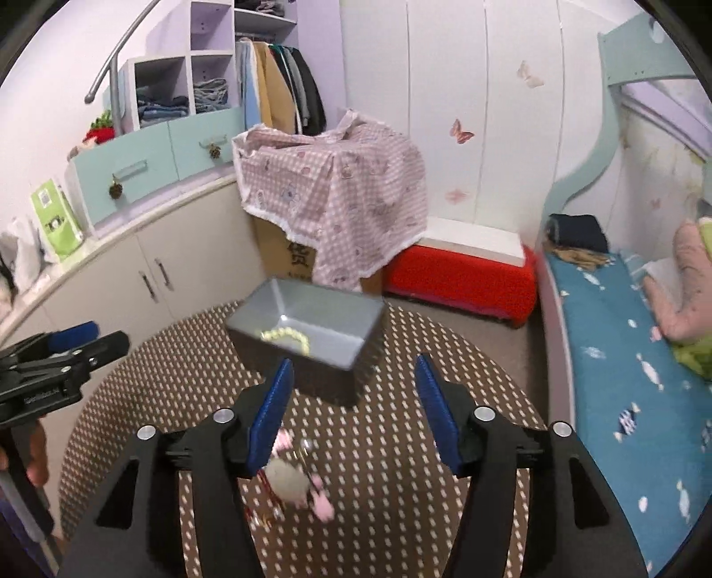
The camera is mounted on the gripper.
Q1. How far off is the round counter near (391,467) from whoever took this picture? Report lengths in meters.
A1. 0.202 meters

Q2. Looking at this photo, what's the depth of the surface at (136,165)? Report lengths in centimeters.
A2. 63.2 centimeters

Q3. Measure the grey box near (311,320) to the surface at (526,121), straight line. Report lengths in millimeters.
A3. 1409 millimeters

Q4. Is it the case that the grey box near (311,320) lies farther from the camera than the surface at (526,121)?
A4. No

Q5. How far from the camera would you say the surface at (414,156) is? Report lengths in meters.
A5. 1.178 meters

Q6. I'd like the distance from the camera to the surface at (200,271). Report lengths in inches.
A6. 36.4 inches

